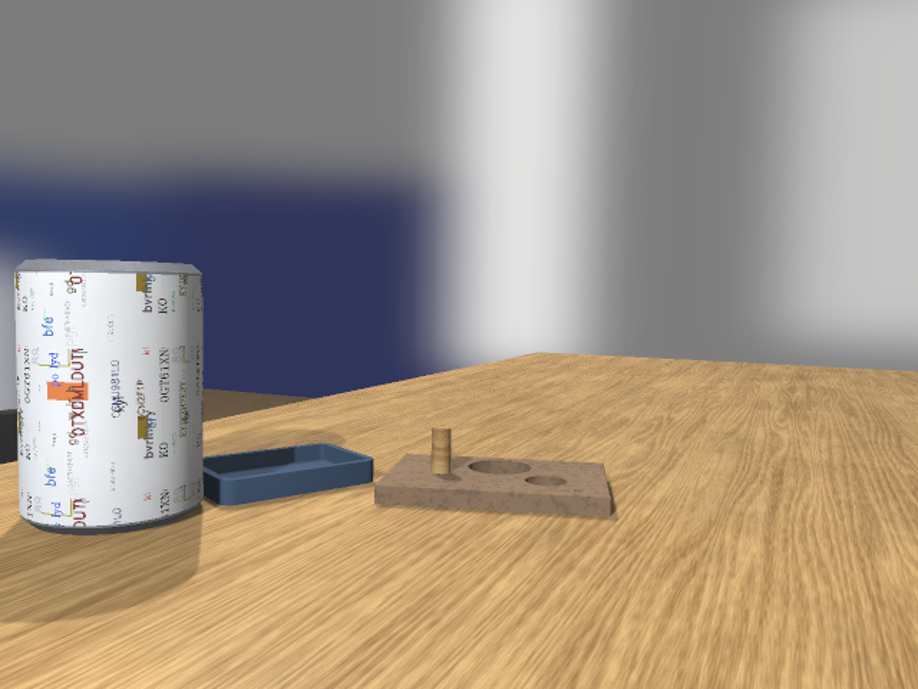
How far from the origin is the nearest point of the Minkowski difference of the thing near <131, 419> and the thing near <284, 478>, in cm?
0.4 cm.
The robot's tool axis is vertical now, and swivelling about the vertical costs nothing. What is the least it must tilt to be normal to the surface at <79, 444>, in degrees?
90°.
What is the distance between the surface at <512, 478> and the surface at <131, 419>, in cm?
17.6 cm.
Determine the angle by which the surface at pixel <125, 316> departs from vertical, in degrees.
0°.
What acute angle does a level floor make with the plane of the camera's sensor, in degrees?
86°.
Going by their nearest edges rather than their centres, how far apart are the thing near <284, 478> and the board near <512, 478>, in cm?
1.1 cm.
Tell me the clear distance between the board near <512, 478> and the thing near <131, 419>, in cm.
7.7 cm.
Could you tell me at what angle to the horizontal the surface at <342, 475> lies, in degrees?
90°.
